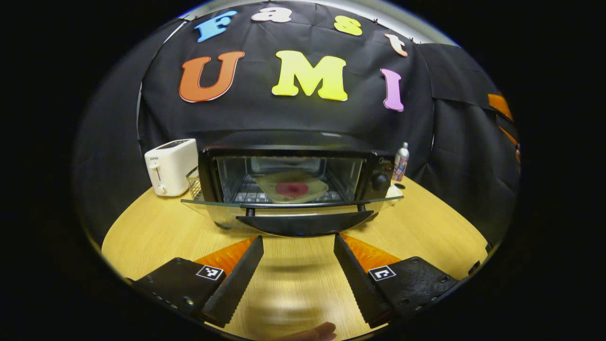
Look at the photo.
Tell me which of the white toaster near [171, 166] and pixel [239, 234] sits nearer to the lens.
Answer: Pixel [239, 234]
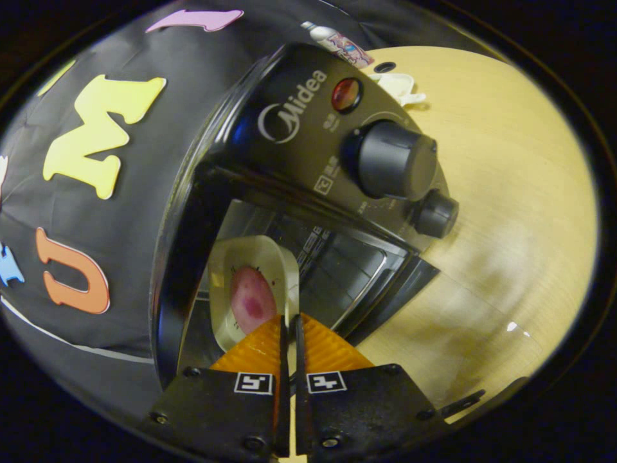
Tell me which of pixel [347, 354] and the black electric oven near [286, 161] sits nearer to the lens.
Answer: The black electric oven near [286, 161]
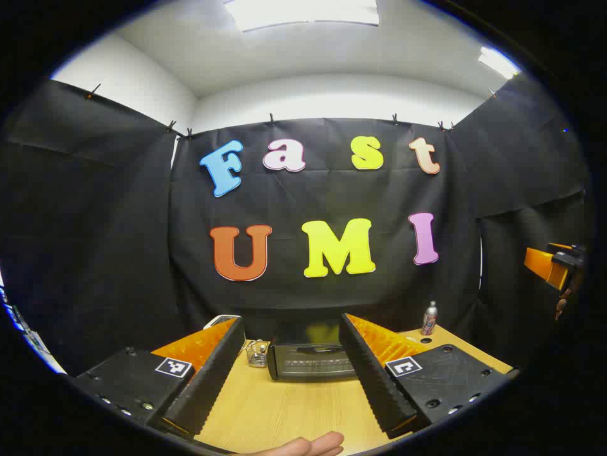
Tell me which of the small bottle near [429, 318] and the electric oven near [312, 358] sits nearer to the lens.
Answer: The electric oven
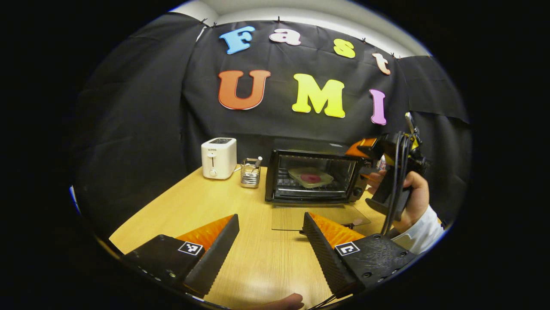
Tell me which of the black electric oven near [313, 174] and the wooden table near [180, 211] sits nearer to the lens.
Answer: The wooden table
